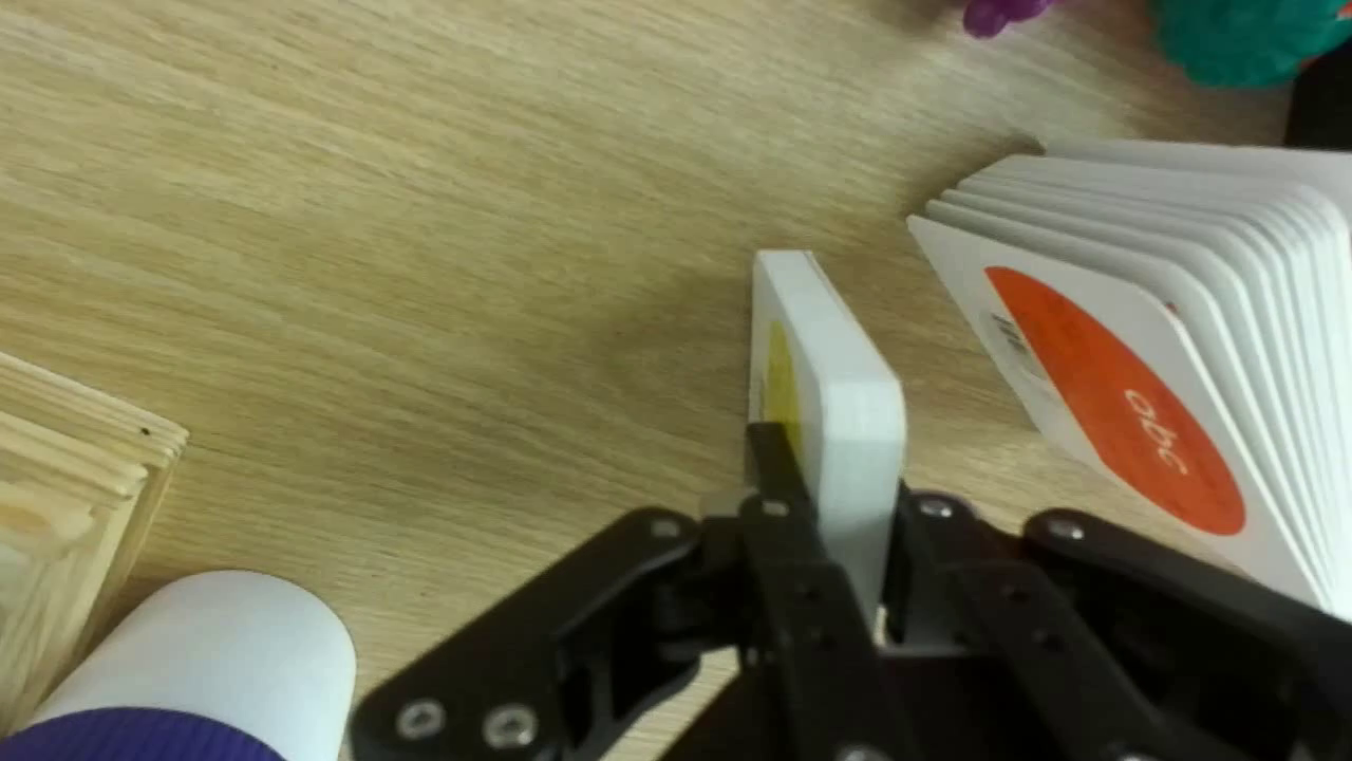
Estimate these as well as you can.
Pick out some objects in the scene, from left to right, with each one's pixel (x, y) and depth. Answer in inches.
wooden tray: [86, 472]; 6.9 in
white orange card: [1112, 370]; 6.4 in

